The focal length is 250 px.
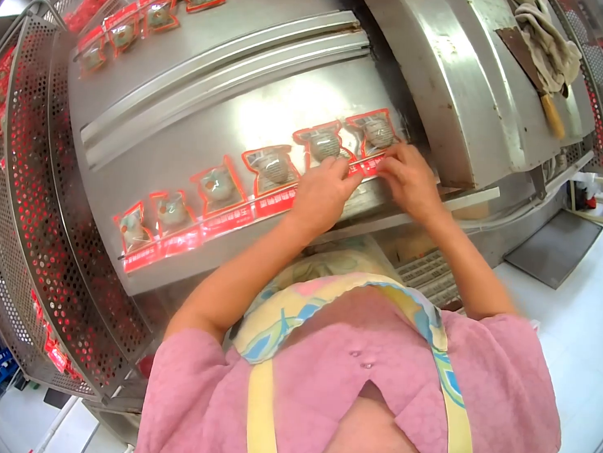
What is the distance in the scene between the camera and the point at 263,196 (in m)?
0.410

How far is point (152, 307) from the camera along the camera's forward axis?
701mm

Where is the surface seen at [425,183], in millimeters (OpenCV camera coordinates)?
(179, -61, 331)

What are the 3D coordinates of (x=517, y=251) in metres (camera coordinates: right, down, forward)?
(1.631, 0.207, 1.382)

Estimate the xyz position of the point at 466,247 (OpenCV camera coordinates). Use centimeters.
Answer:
(23.4, 3.2, 30.4)

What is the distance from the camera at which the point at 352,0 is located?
1.164ft

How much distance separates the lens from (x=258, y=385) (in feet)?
0.542

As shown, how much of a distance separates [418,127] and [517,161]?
203 millimetres

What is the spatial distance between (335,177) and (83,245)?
2.159ft

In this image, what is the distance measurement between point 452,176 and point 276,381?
1.209ft

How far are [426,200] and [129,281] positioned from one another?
59.8 centimetres

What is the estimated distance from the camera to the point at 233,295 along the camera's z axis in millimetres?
290

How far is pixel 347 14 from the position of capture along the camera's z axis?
1.120 feet

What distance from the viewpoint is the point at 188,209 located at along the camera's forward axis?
0.414 metres

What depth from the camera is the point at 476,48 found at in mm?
239

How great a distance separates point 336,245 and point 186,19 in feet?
1.972

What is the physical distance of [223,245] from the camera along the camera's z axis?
1.590ft
